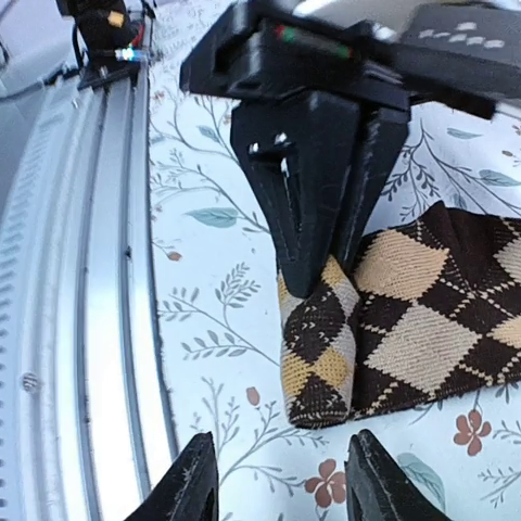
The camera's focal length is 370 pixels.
hand lateral shift for the fabric at (474, 301) (m; count left as positive): -0.085
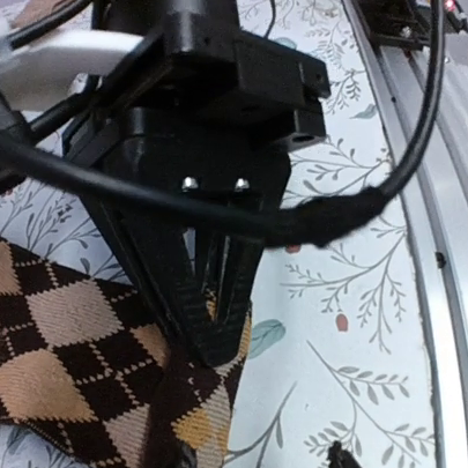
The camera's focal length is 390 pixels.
hand lateral shift for the fabric at (28, 342) (m; use signs: + is left): +0.100
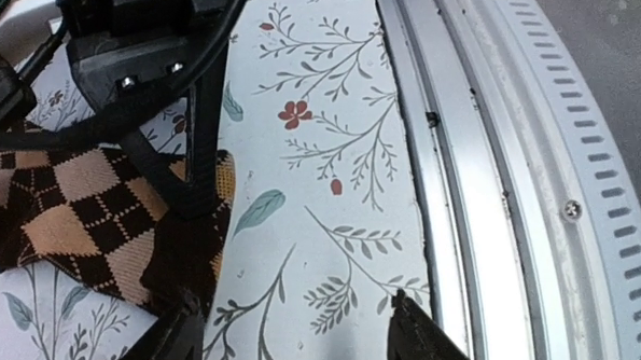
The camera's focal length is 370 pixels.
hand lateral shift for the fabric at (77, 210) (m; use signs: + is left): +0.113
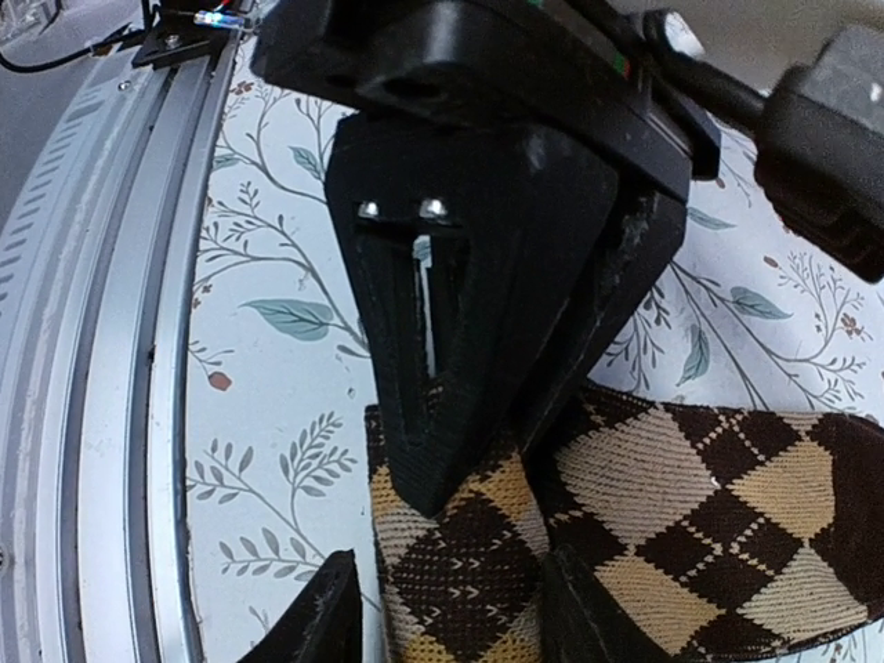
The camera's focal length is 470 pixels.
hand lateral shift for the fabric at (725, 524) (m; count left as positive): -0.077
